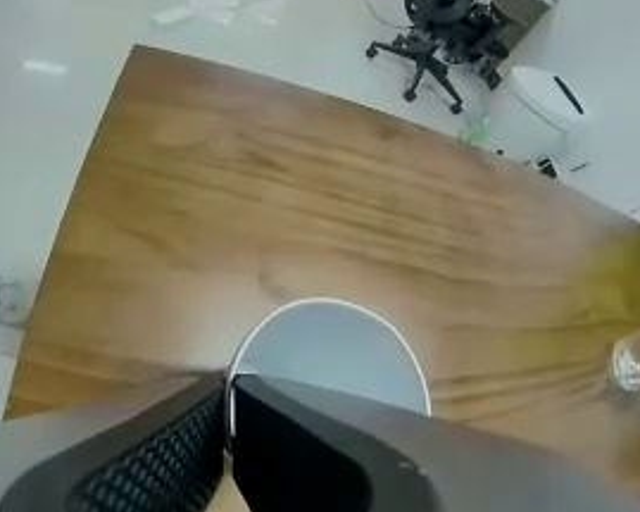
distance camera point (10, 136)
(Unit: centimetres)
83.0
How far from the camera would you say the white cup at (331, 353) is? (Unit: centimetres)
13.8
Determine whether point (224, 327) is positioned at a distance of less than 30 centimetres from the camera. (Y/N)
Y.
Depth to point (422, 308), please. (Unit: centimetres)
28.7
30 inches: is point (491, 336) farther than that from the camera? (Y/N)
N.
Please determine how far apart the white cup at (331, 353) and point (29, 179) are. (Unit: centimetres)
112.9
